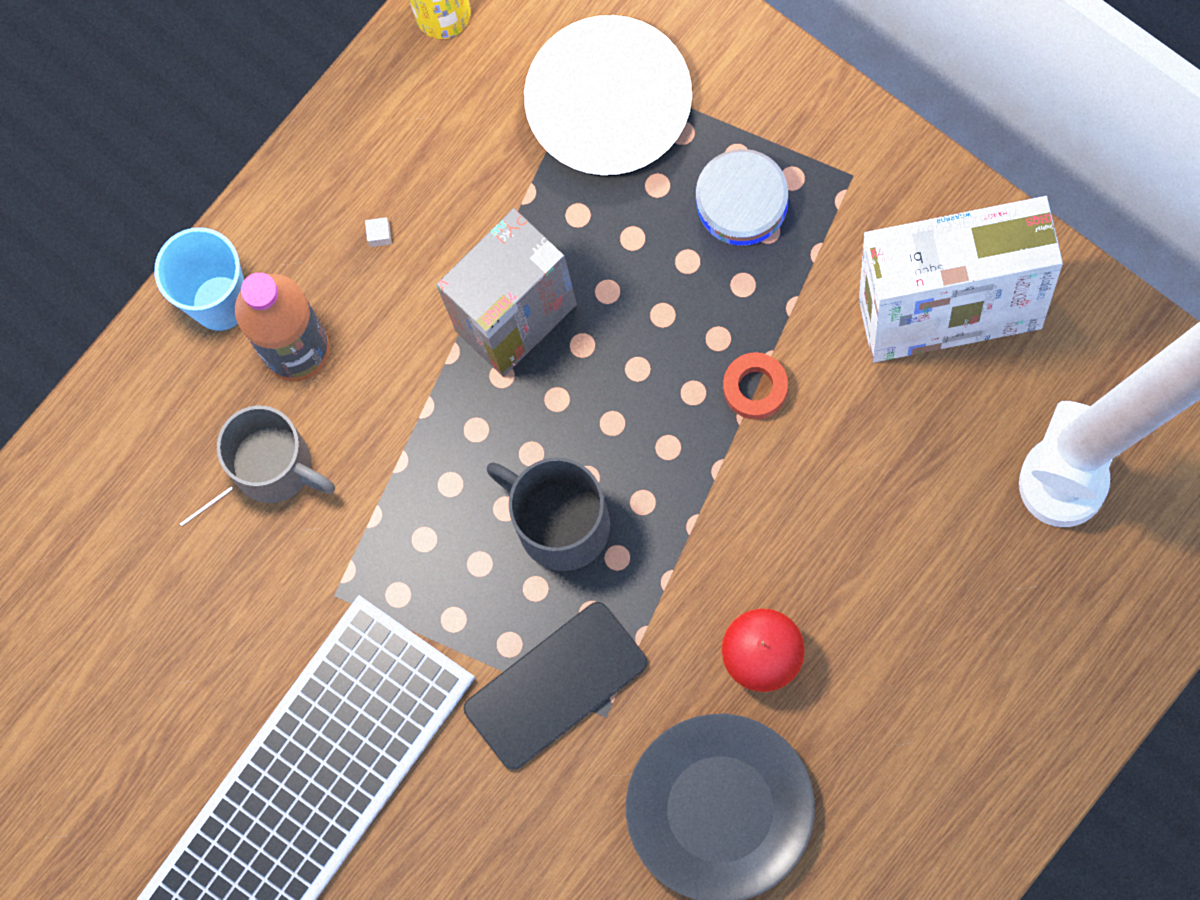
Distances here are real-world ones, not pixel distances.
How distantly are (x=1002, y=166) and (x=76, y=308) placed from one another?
1.255 meters

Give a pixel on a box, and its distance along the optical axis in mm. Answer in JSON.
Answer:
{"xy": [958, 278], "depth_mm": 2552}

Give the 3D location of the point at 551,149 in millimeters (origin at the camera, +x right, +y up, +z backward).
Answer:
(-45, 280, -2804)

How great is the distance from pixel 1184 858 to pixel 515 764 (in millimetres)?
1143

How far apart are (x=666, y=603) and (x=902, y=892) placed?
33.3 cm

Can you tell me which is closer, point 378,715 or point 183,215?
point 378,715

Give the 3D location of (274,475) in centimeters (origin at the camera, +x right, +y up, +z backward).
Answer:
(-30.0, -2.3, -276.9)

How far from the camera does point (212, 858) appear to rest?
2682 millimetres

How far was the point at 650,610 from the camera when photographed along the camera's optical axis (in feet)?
8.937

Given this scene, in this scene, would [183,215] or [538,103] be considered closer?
[538,103]

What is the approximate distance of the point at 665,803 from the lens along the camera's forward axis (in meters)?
2.680

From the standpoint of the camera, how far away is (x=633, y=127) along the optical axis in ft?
9.258

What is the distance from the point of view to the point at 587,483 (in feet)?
8.905

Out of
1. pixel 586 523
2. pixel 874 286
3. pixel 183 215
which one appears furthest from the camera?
pixel 183 215

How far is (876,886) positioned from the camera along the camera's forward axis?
265.8cm

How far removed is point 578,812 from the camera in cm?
268.8

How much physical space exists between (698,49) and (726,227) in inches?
7.54

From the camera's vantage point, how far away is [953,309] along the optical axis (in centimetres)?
263.0
